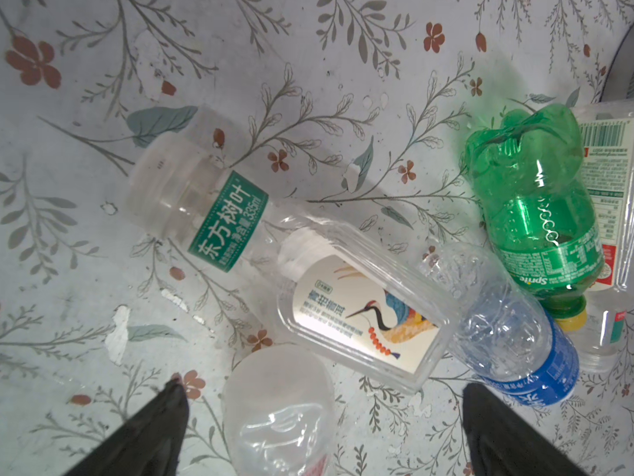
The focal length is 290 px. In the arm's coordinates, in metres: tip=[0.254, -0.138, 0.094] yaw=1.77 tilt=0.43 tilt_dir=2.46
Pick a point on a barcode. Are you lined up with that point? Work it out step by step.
Barcode: pixel (602, 134)
Spot straight below the gripper: (297, 342)
Gap right in the picture ≈ 0.214 m
Gap up in the picture ≈ 0.091 m
Picture right, in the arm's axes = (cos(yaw), sin(yaw)) = (cos(1.77), sin(1.77)) = (-0.198, 0.980)
Picture up, in the arm's axes = (-sin(yaw), cos(yaw)) = (-0.980, -0.198)
Move = gap right × picture right + gap up × picture up = 0.214 × (-0.198, 0.980) + 0.091 × (-0.980, -0.198) = (-0.132, 0.192) m
New position = tip + move = (0.254, -0.138) + (-0.132, 0.192) = (0.122, 0.054) m
Distance to move = √((-0.132)² + 0.192²) = 0.233 m
Lined up (within 0.02 m)? 0.233 ≥ 0.02, so no
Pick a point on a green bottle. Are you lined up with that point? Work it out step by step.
Green bottle: pixel (524, 158)
Spot straight below the gripper: (297, 342)
Gap right in the picture ≈ 0.137 m
Gap up in the picture ≈ 0.075 m
Picture right, in the arm's axes = (cos(yaw), sin(yaw)) = (cos(1.77), sin(1.77)) = (-0.198, 0.980)
Picture up, in the arm's axes = (-sin(yaw), cos(yaw)) = (-0.980, -0.198)
Move = gap right × picture right + gap up × picture up = 0.137 × (-0.198, 0.980) + 0.075 × (-0.980, -0.198) = (-0.101, 0.119) m
New position = tip + move = (0.254, -0.138) + (-0.101, 0.119) = (0.153, -0.019) m
Distance to move = √((-0.101)² + 0.119²) = 0.156 m
Lined up (within 0.02 m)? 0.156 ≥ 0.02, so no
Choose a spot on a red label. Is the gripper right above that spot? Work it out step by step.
Red label: pixel (609, 247)
Spot straight below the gripper: (297, 342)
Gap right in the picture ≈ 0.227 m
Gap up in the picture ≈ 0.019 m
Picture right, in the arm's axes = (cos(yaw), sin(yaw)) = (cos(1.77), sin(1.77)) = (-0.198, 0.980)
Picture up, in the arm's axes = (-sin(yaw), cos(yaw)) = (-0.980, -0.198)
Move = gap right × picture right + gap up × picture up = 0.227 × (-0.198, 0.980) + 0.019 × (-0.980, -0.198) = (-0.064, 0.219) m
New position = tip + move = (0.254, -0.138) + (-0.064, 0.219) = (0.190, 0.081) m
Distance to move = √((-0.064)² + 0.219²) = 0.228 m
Lined up (within 0.02 m)? 0.228 ≥ 0.02, so no
